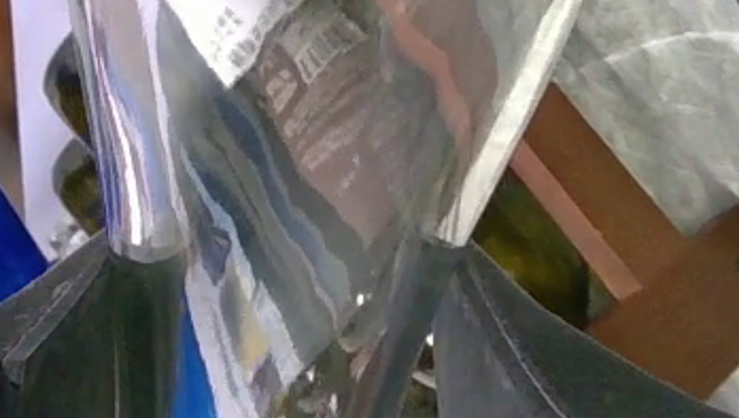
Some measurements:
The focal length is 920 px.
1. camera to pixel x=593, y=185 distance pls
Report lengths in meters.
About 0.252m.
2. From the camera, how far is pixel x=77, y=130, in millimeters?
About 387mm.
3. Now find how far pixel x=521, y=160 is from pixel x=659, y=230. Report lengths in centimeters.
About 4.1cm.
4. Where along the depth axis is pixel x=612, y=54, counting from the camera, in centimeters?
About 26.3cm.
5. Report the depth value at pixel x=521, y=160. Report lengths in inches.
About 10.2in.
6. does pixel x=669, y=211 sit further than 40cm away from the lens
No.
